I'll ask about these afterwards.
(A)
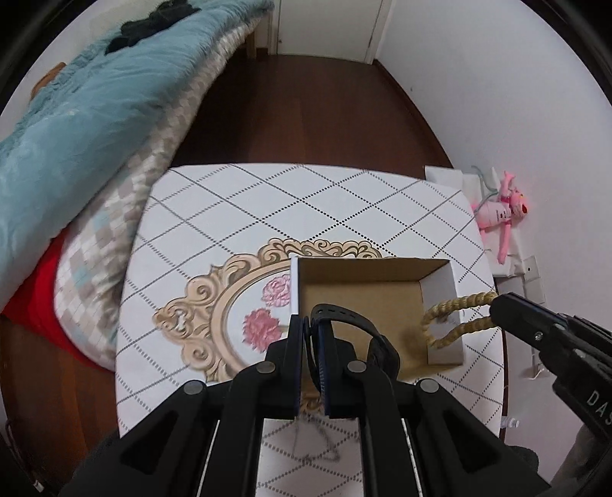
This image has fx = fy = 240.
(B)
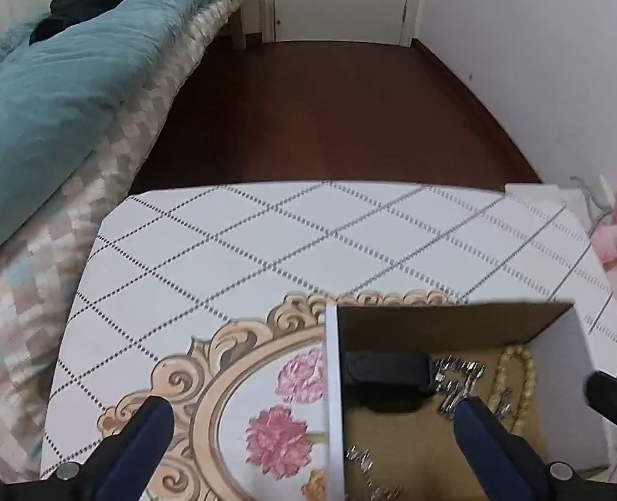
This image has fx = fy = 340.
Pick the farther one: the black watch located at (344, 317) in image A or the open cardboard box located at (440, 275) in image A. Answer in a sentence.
The open cardboard box lies farther out.
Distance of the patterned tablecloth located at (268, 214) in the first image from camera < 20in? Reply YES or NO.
YES
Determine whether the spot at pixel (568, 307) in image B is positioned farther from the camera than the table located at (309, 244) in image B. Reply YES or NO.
NO
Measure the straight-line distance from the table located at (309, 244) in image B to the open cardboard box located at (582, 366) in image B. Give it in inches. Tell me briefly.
About 9.3in, straight-line.
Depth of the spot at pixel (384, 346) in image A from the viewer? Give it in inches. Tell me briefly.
5.1in from the camera.
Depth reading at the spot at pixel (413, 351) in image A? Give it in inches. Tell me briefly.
About 10.0in from the camera.
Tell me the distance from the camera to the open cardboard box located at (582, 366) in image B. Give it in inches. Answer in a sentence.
That's 6.5in.
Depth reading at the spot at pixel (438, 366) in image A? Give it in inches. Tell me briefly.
Roughly 8.8in.
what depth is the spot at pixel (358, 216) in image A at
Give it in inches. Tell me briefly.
12.6in or so.
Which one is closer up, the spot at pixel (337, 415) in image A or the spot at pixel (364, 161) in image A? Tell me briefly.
the spot at pixel (337, 415) in image A
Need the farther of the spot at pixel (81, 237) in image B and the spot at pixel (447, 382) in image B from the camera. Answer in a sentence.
That would be the spot at pixel (81, 237) in image B.
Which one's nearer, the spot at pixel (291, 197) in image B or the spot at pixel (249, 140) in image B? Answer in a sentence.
The spot at pixel (291, 197) in image B is nearer.
